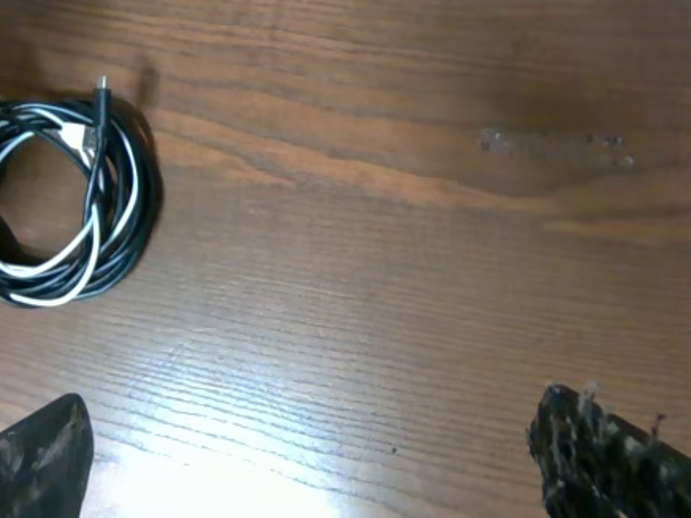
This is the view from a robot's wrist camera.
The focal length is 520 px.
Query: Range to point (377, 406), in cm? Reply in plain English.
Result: About 29.2 cm.
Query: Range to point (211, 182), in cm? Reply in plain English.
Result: About 29.9 cm.
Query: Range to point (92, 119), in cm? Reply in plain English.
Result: About 28.0 cm.
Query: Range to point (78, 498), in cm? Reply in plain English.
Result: About 8.9 cm.
